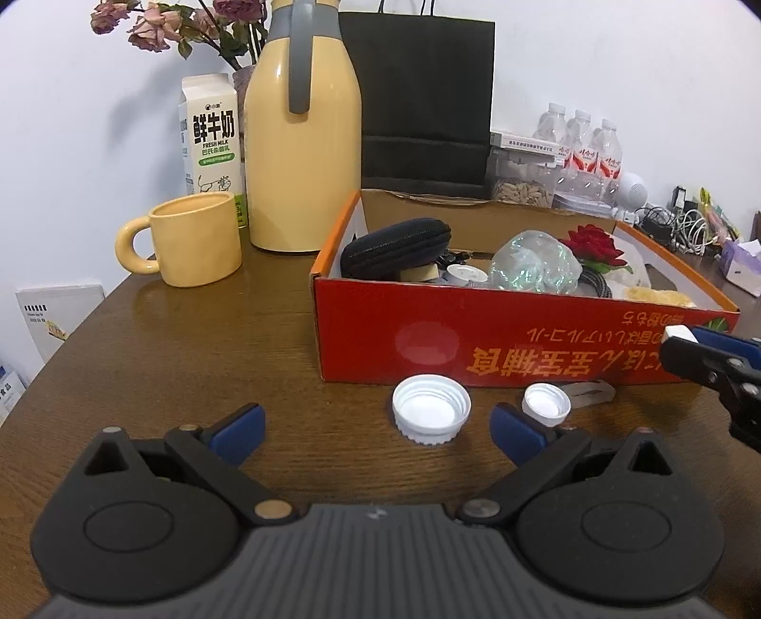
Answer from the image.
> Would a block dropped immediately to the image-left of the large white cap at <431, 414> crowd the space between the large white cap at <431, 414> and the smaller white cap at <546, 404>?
no
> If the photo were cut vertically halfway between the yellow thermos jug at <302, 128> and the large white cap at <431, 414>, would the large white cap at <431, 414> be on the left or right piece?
right
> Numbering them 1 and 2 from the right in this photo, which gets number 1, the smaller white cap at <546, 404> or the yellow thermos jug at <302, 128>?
the smaller white cap
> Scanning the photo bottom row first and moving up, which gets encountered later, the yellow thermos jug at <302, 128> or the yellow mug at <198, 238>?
the yellow thermos jug
